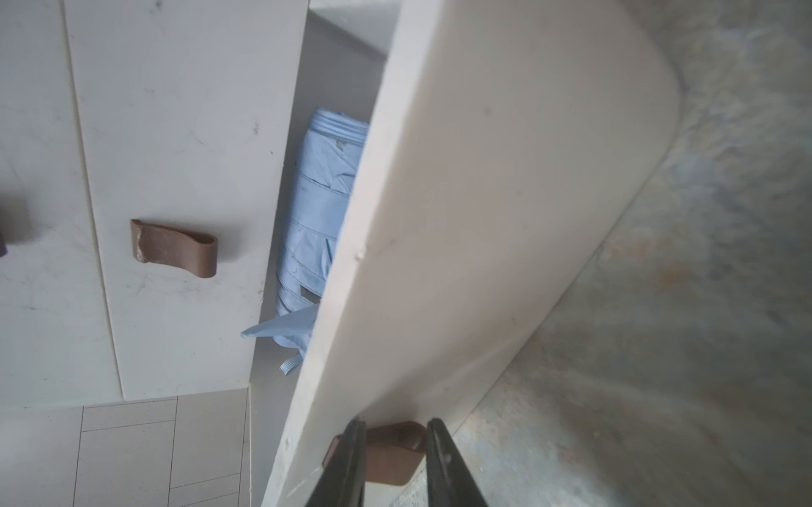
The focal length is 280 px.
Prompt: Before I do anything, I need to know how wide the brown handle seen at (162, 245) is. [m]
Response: My estimate is 0.019 m.

